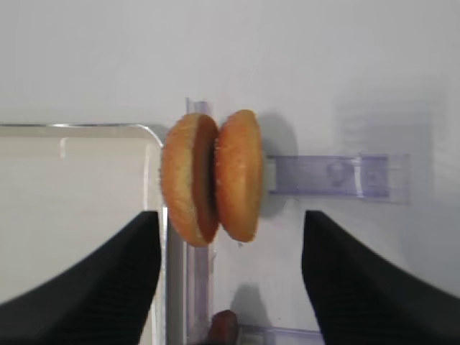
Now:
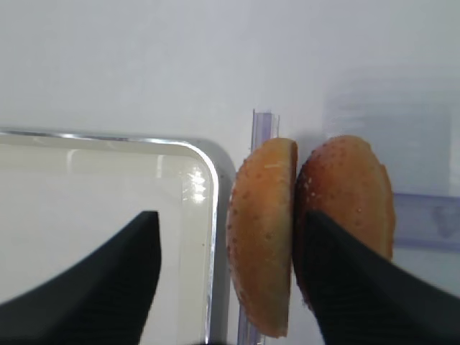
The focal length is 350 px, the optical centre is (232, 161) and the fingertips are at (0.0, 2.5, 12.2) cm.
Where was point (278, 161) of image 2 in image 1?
[189, 124]
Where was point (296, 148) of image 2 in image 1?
[212, 122]
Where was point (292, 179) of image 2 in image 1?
[196, 135]
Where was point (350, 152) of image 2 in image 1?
[238, 119]
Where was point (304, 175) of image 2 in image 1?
[215, 139]
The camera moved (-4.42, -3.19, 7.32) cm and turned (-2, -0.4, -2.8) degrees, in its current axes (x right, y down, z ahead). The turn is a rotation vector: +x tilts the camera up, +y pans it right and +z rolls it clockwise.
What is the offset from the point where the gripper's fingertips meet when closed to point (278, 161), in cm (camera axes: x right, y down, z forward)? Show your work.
Same point in image 1: (189, 124)
Lens distortion: small
Without the rotation = (189, 124) rotated by (2, 0.4, 2.8) degrees = (193, 110)
Disparity in x = 193 - 278 = -85 px
Pixels from centre = 193 - 232 = -39 px
Depth = (focal length * move right - pixels from centre * move ahead) / disparity = (350 * (-4.42) - (-39) * 7.32) / (-85) = (-1547 - (-285.48)) / (-85) = -1261.52 / (-85) = 14.8 cm
Right of the camera = (x - centre x) * depth / focal length = (278 - 232) * 14.8 / 350 = 1.9 cm
Down from the camera = (y - centre y) * depth / focal length = (161 - 161) * 14.8 / 350 = 0.0 cm
From the fingertips = (right, down, depth) - fingertips = (1.9, 0.0, 14.8) - (0.0, 2.5, 12.2) = (1.9, -2.5, 2.6) cm
Between the fingers? no
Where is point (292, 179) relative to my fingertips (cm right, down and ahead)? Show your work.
Same point in image 1: (196, 135)
Lens distortion: small
Without the rotation = (196, 135) rotated by (2, 0.4, 2.8) degrees = (200, 121)
Disparity in x = 200 - 292 = -92 px
Pixels from centre = 200 - 232 = -32 px
Depth = (focal length * move right - pixels from centre * move ahead) / disparity = (350 * (-4.42) - (-32) * 7.32) / (-92) = (-1547 - (-234.24)) / (-92) = -1312.76 / (-92) = 14.3 cm
Right of the camera = (x - centre x) * depth / focal length = (292 - 232) * 14.3 / 350 = 2.5 cm
Down from the camera = (y - centre y) * depth / focal length = (179 - 161) * 14.3 / 350 = 0.7 cm
From the fingertips = (right, down, depth) - fingertips = (2.5, 0.7, 14.3) - (0.0, 2.5, 12.2) = (2.5, -1.8, 2.1) cm
Between the fingers? no
